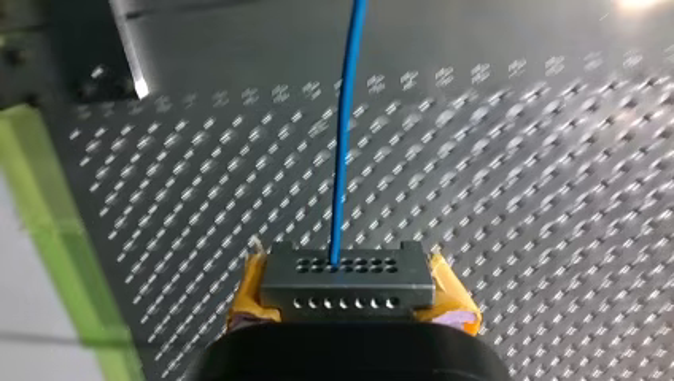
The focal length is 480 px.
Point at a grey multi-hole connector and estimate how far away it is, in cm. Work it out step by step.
Pixel: (371, 289)
Opposite edges: (263, 280), (431, 280)
Apparent size = 431 − 263 = 168 px
Real size ≈ 4.0 cm
Distance = focal length × real size / apparent size = 480 × 4.0 / 168 = 11.4 cm
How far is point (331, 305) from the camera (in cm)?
11.4
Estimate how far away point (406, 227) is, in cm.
32.5
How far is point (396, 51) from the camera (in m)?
0.28
